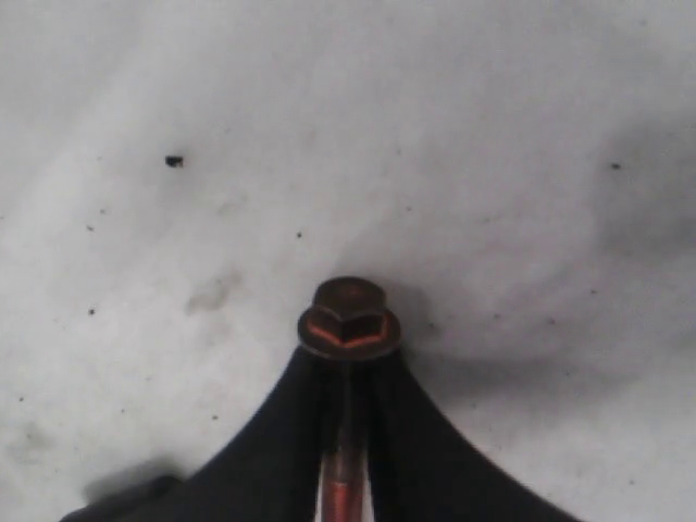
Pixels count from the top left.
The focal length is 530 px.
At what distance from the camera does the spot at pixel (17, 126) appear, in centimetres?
11.6 cm
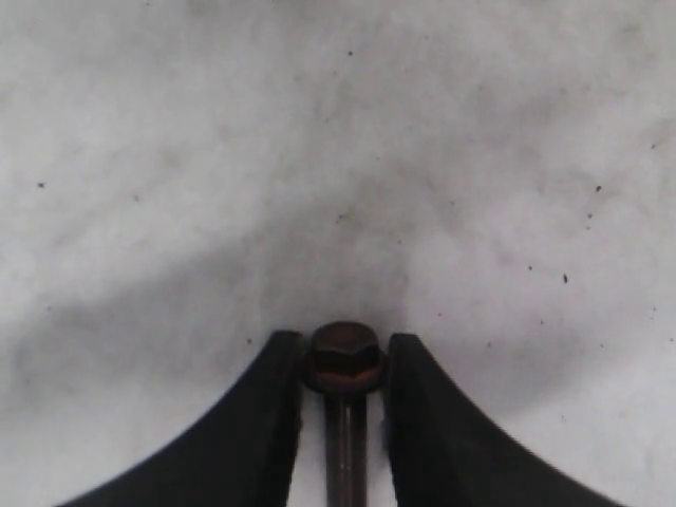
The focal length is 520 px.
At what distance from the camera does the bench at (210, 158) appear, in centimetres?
10.8 cm
